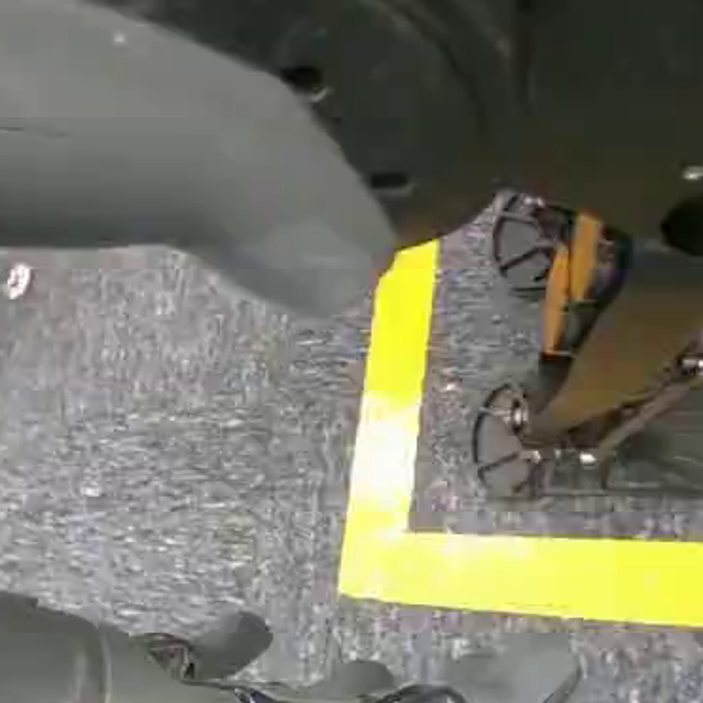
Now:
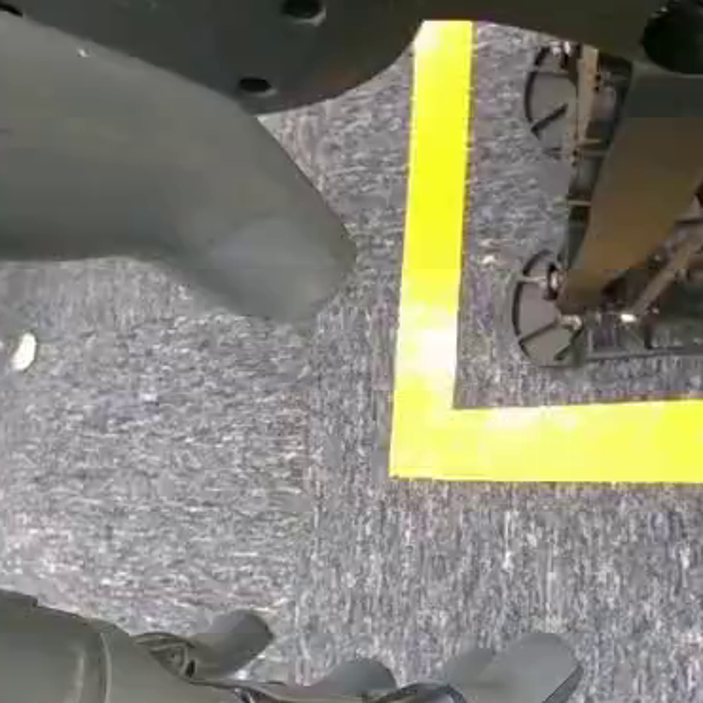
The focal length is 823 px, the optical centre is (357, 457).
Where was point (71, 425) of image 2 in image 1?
[4, 513]
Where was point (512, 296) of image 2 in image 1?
[473, 426]
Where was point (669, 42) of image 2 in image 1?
[684, 229]
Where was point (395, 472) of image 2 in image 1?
[343, 591]
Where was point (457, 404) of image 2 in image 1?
[411, 527]
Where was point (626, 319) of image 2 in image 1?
[586, 458]
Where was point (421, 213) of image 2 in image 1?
[386, 336]
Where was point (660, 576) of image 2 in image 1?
out of view
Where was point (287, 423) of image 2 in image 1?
[234, 531]
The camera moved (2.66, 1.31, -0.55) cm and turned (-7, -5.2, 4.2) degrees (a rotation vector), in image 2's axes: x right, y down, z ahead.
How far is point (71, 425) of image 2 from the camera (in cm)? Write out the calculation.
In image 1: (4, 513)
Lens distortion: small
With the camera's turn undone = (4, 513) rotated by (7, 5.2, -4.2) degrees = (91, 434)
Parallax in x = 91 - 71 = 20 px
Pixels from centre = 91 - 357 = -266 px
Depth = (focal length * move right - pixels from centre * move ahead) / parallax = (823 * 2.66 - (-266) * (-0.55)) / 20 = (2189.18 - 146.3) / 20 = 2042.88 / 20 = 102.1 cm
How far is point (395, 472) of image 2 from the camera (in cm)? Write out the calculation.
In image 1: (343, 591)
Lens distortion: small
With the camera's turn undone = (343, 591) rotated by (7, 5.2, -4.2) degrees = (424, 488)
Parallax in x = 424 - 395 = 29 px
Pixels from centre = 424 - 357 = 67 px
Depth = (focal length * move right - pixels from centre * move ahead) / parallax = (823 * 2.66 - 67 * (-0.55)) / 29 = (2189.18 - (-36.85)) / 29 = 2226.03 / 29 = 76.8 cm
